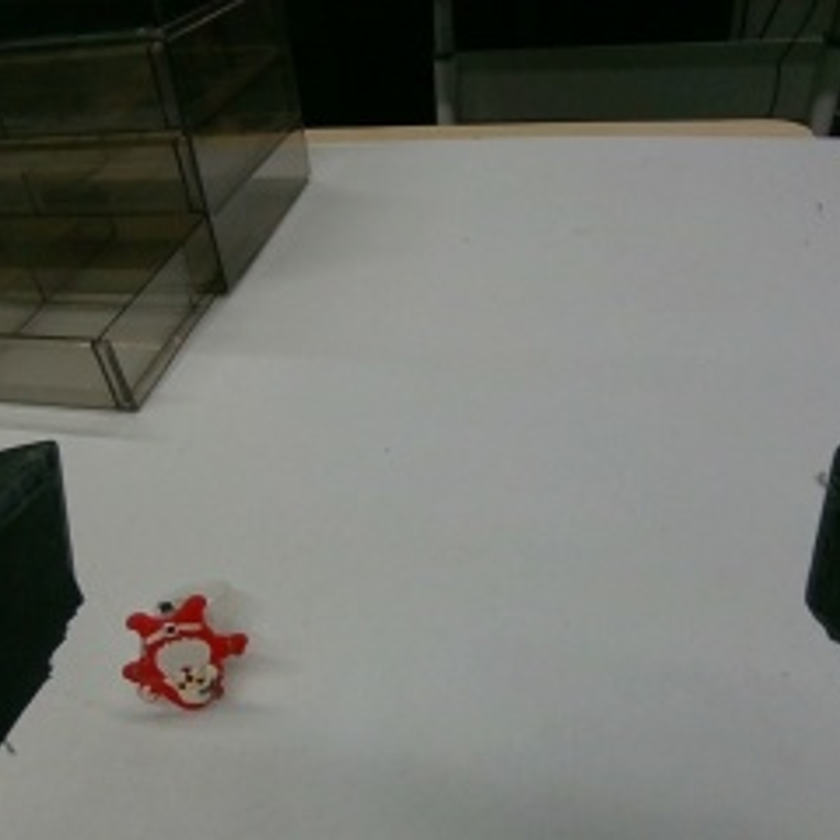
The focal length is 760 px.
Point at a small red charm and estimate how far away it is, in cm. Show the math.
Location: (176, 673)
Edges: (140, 613), (222, 694)
Span in pixels = √((222 − 140)² + (694 − 613)²) = 115 px
Actual span ≈ 2.7 cm
Depth = focal length × actual span ÷ span in pixels = 760 × 2.7 ÷ 115 = 17.8 cm
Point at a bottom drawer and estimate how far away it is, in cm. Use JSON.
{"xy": [75, 351], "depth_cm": 25.3}
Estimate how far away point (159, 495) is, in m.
0.233
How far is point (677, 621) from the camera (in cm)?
17.8
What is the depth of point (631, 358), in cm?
26.2
